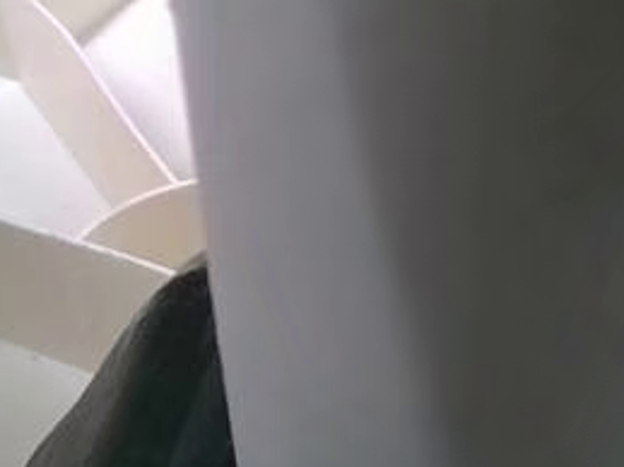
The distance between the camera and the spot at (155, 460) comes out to 6.2 centimeters.
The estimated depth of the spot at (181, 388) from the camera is 6.5 centimeters.
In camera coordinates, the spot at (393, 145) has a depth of 5.5 centimeters.
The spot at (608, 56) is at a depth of 4.8 centimeters.
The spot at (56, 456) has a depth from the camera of 6.5 centimeters.
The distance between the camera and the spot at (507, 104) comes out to 5.1 centimeters.
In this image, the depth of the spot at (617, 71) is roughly 4.8 centimeters.
